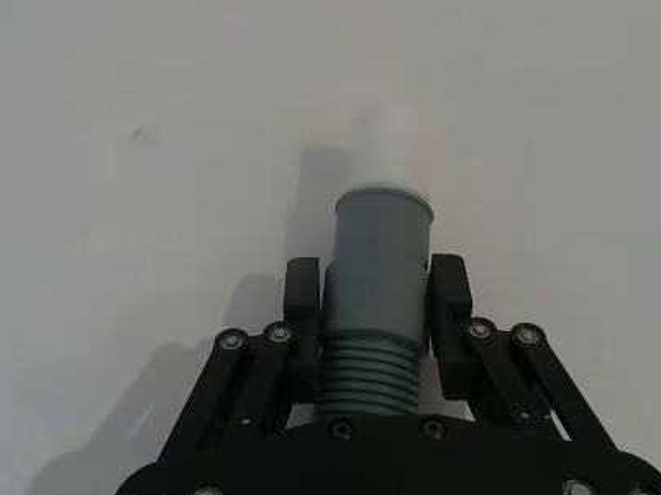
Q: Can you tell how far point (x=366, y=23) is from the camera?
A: 218 mm
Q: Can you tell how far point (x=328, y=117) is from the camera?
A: 203 mm
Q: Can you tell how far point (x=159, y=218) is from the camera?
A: 185 mm
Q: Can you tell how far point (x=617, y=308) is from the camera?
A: 178 mm
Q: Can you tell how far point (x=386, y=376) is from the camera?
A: 150 mm
